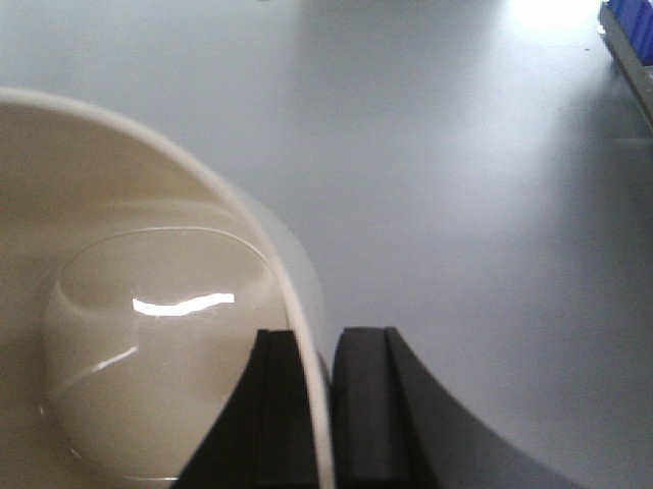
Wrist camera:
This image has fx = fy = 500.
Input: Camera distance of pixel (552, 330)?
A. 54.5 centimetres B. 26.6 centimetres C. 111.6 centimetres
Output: C. 111.6 centimetres
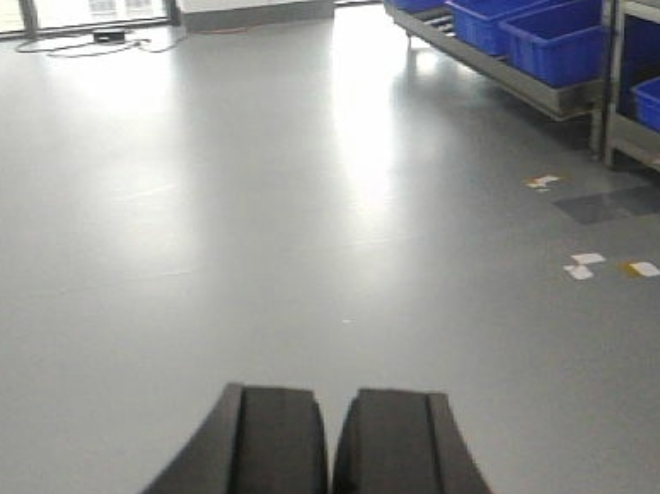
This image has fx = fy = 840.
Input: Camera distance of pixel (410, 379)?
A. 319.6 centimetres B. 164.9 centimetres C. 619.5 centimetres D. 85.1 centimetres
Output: B. 164.9 centimetres
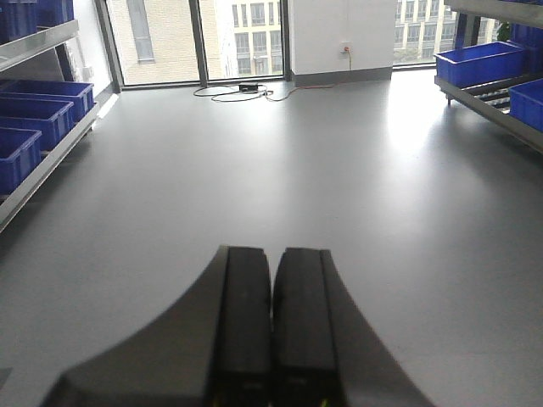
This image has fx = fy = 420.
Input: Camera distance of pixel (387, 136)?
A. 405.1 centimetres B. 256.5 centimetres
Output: B. 256.5 centimetres
